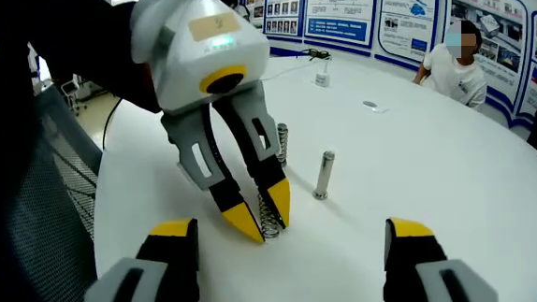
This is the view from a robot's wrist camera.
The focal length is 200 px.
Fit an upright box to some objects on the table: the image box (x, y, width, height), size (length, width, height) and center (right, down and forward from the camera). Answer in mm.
- metal pin: [312, 151, 23, 49], [15, 9, 57], [57, 29, 196] mm

